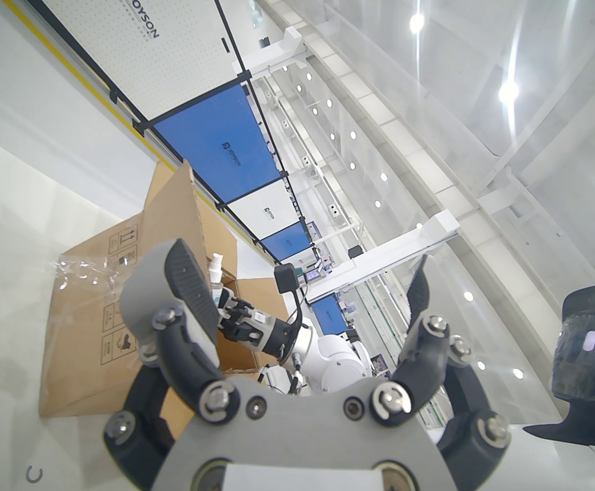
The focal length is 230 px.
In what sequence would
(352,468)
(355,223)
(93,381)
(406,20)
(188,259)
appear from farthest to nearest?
(355,223) > (406,20) > (93,381) > (188,259) > (352,468)

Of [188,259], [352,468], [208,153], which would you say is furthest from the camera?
[208,153]

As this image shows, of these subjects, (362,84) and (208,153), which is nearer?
(208,153)

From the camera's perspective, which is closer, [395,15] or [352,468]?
[352,468]

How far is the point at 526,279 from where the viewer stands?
3563 millimetres

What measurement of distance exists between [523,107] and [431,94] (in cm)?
165.1

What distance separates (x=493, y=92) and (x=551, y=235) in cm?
227.3

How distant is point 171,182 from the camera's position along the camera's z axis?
1.017 ft

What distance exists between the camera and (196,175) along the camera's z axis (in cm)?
292.9

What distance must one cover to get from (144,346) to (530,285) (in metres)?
5.268

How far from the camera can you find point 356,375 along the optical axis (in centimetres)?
33.8

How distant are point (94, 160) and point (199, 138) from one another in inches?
48.79

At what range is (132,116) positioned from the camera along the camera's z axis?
213.3 cm

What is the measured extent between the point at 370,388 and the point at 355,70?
23.212ft

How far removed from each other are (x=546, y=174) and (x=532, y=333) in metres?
2.552

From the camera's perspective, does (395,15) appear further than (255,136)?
Yes

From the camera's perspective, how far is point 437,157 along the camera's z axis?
4.408 meters

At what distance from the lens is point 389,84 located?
470.6 cm

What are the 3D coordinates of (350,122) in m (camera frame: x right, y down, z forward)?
(1.416, -3.294, 6.064)

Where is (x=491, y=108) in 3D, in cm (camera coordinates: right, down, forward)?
(278.8, -198.4, 304.2)

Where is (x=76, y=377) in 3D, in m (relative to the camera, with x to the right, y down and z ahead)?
(-0.251, 0.150, 0.250)

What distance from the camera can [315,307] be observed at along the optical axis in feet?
21.369

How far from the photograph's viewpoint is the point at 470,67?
118.67 inches
